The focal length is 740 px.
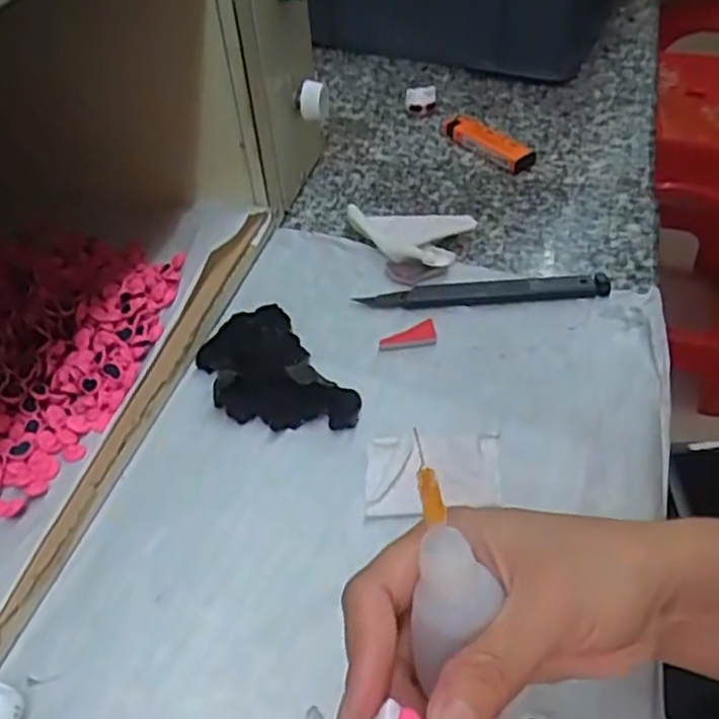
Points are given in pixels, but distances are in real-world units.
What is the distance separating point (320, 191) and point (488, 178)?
12.4cm

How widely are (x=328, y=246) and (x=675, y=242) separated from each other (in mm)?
1414

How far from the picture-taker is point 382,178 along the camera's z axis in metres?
0.546

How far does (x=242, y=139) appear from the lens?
457mm

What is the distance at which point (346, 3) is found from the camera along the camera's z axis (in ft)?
2.255

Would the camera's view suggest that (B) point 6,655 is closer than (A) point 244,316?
Yes

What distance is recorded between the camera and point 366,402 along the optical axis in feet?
1.274

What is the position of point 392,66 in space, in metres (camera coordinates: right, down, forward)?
(0.030, -0.271, 0.684)

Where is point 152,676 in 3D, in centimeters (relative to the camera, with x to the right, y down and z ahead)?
(-8.4, 12.9, 30.0)

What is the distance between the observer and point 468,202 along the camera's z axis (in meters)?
0.521

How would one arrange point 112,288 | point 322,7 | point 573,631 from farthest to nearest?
point 322,7 → point 112,288 → point 573,631

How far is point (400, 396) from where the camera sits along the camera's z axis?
393 mm

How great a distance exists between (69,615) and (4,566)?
35mm

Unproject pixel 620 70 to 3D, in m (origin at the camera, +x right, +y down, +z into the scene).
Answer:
(0.238, -0.264, 0.675)

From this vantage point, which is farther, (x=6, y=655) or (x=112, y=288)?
(x=112, y=288)

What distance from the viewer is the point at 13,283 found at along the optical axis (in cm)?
43.3

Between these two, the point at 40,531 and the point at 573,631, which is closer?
the point at 573,631

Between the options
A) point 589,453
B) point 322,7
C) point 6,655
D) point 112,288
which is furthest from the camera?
point 322,7

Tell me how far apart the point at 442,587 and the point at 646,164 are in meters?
0.458

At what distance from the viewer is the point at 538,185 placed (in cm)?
53.6

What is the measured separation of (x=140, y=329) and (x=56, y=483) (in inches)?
3.82

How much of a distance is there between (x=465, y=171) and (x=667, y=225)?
4.037 feet

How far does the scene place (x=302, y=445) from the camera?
37.5 cm
